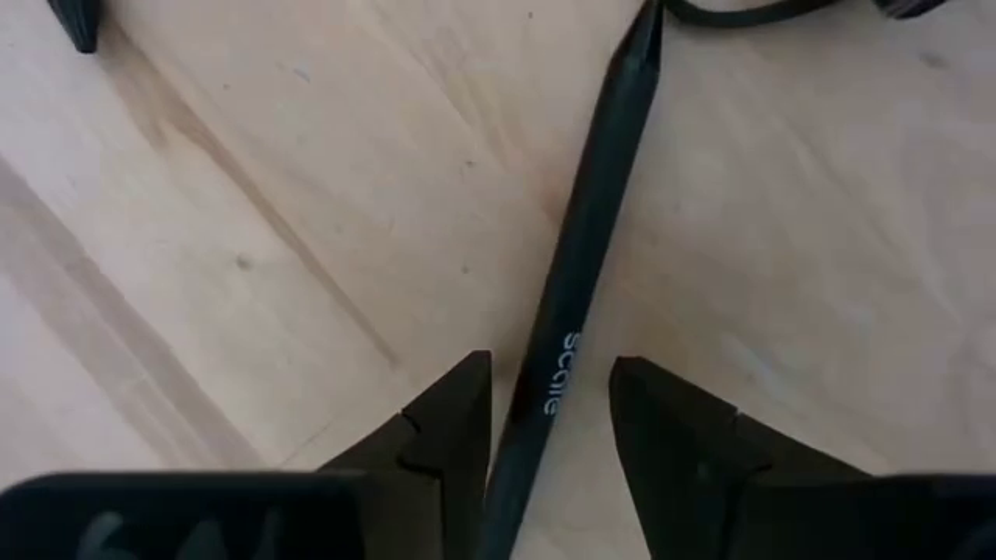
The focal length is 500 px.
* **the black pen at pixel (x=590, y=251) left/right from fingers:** 0.7 centimeters right
